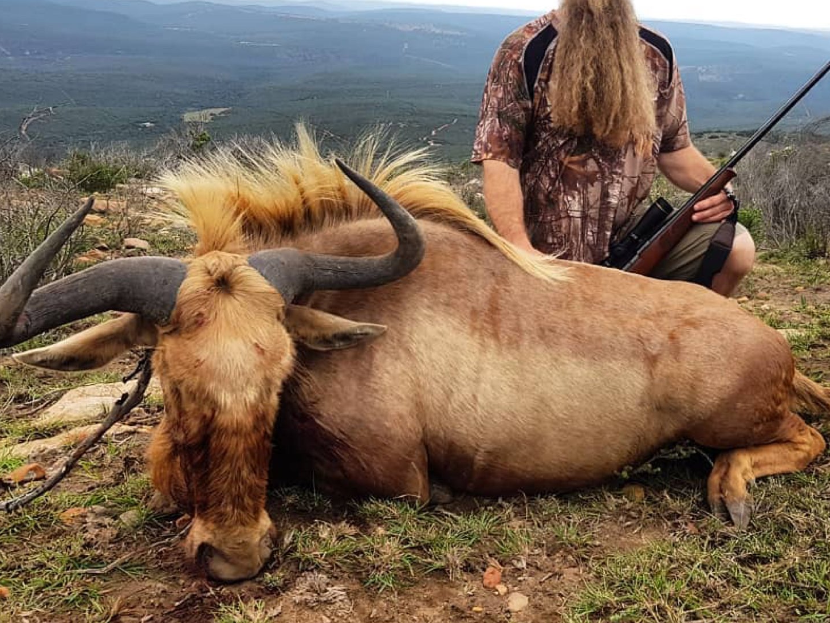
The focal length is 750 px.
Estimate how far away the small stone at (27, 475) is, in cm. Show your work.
Endpoints: (4, 479), (45, 470)
Real size ≈ 19.4 cm
Apparent size = sqrt((45 - 4)^2 + (479 - 470)^2) = 42 px
Distance = focal length * real size / apparent size = 750 * 19.4 / 42 = 346.4 cm
